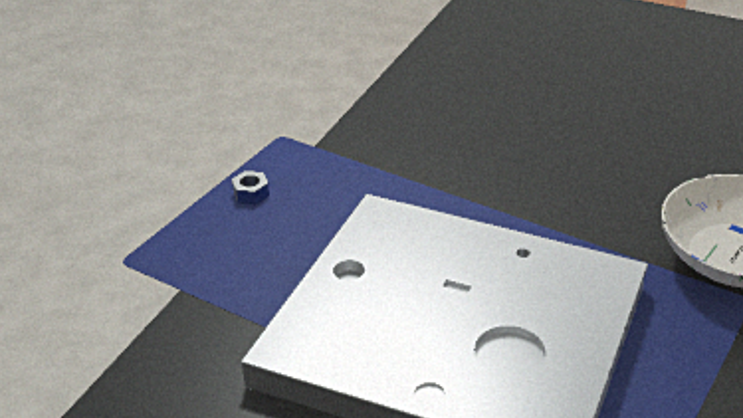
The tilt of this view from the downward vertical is 53°.
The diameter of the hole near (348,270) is 2.3 centimeters.
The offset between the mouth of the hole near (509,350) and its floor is 0.7 centimeters.
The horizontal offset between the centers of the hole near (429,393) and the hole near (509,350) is 6.4 centimeters.
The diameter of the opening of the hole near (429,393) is 2.0 centimeters.
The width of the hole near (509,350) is 4.6 centimeters.
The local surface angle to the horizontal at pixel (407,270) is 0°.
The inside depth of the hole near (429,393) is 0.3 centimeters.
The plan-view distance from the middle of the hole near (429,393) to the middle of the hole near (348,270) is 12.9 centimeters.
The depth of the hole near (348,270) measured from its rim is 1.0 centimeters.
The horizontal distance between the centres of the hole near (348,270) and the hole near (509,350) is 13.3 centimeters.
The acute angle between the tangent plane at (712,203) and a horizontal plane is 45°.
